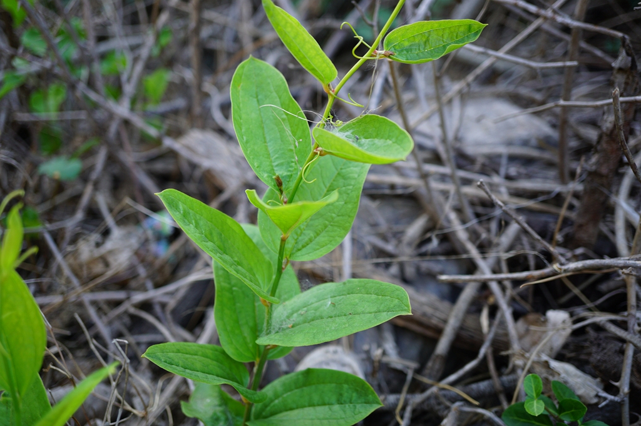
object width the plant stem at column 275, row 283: 3 mm
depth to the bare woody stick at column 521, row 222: 256 mm
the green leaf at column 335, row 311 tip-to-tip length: 70 mm
